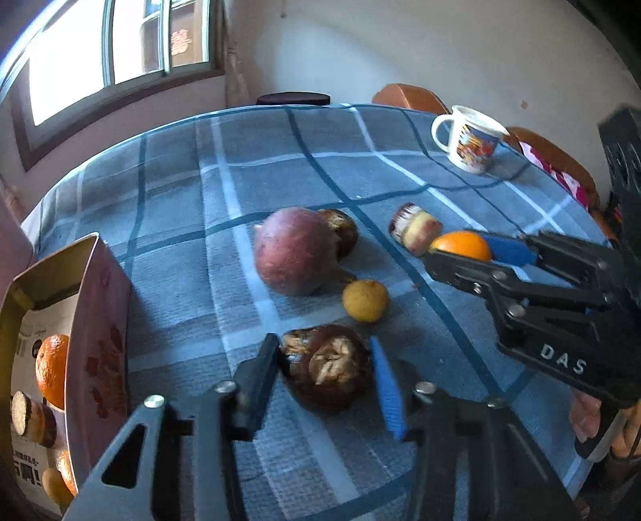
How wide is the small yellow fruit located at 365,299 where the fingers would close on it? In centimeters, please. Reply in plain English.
To fit around the small yellow fruit located at 365,299, the fingers should spread 2.6 cm.
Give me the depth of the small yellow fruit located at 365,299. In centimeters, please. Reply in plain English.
Seen from the camera, the small yellow fruit located at 365,299 lies at a depth of 12.9 cm.
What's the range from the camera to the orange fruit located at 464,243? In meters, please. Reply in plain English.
The range from the camera to the orange fruit located at 464,243 is 0.126 m.
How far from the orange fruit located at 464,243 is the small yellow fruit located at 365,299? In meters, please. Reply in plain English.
A string stretched from the small yellow fruit located at 365,299 to the orange fruit located at 464,243 would measure 0.068 m.
